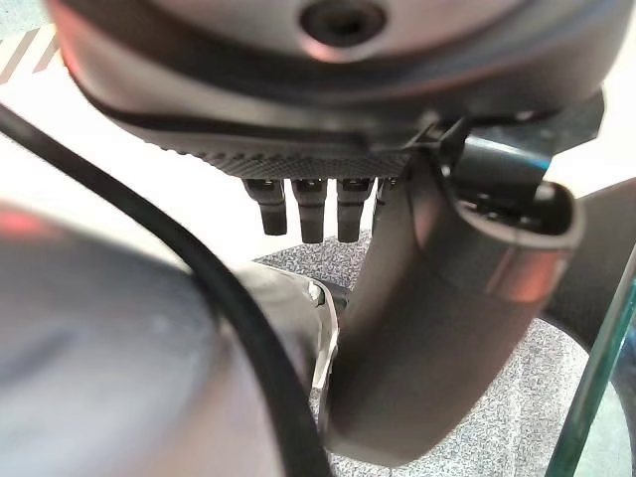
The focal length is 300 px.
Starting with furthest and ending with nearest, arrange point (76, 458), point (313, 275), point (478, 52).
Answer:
point (313, 275) → point (76, 458) → point (478, 52)

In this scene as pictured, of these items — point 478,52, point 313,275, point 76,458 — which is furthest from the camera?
point 313,275

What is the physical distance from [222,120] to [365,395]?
0.253 ft

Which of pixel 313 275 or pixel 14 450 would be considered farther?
pixel 313 275

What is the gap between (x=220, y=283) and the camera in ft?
0.268

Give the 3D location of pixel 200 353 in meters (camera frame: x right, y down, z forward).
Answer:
(-0.034, 0.026, 0.078)

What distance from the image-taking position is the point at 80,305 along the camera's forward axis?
0.085 metres

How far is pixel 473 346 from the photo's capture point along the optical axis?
6.5cm

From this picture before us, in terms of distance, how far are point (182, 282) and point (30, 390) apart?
0.040 metres

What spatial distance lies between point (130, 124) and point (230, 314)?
0.048 m

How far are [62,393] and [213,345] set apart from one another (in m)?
0.036

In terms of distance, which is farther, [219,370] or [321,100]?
[219,370]

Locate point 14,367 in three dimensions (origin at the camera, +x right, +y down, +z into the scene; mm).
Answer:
(-75, 27, 70)

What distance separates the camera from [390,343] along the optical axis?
7.4cm

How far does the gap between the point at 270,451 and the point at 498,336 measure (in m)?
0.056

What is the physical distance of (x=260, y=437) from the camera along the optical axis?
0.069 meters

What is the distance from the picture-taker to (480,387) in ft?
0.242

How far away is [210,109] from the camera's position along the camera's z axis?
0.180ft

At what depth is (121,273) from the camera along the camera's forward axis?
93mm

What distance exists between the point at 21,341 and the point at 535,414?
0.741 meters

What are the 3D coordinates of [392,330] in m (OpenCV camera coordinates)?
(0.014, 0.019, 0.072)

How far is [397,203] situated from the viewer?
6.7cm
